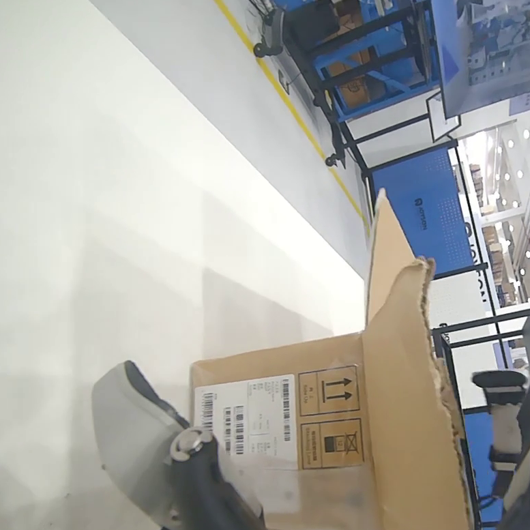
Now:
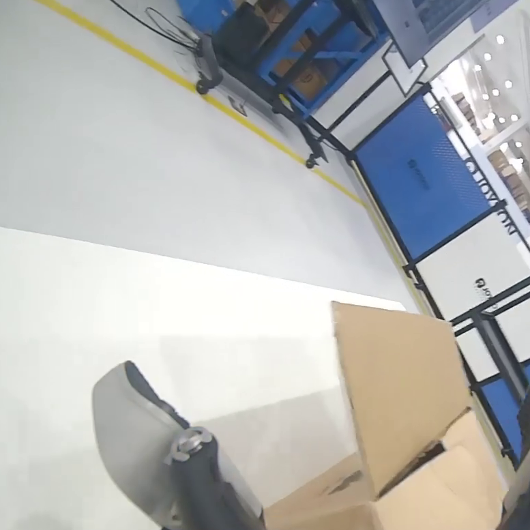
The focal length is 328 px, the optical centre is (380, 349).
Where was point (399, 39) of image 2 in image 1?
[446, 91]
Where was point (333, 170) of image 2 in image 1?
[347, 177]
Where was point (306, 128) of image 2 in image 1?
[337, 130]
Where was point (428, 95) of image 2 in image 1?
[452, 151]
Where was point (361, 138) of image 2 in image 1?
[381, 161]
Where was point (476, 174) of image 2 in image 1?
[470, 237]
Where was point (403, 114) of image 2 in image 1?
[425, 157]
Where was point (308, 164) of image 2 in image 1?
[328, 161]
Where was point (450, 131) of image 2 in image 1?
[460, 192]
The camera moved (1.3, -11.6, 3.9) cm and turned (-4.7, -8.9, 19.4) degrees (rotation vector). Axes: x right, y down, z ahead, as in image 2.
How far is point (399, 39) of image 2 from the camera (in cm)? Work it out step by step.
Same point in image 1: (446, 91)
Lens distortion: too large to triangulate
Depth by eye ≈ 219.4 cm
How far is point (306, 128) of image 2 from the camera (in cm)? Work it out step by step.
Same point in image 1: (337, 130)
Lens distortion: too large to triangulate
Depth by eye ≈ 270.8 cm
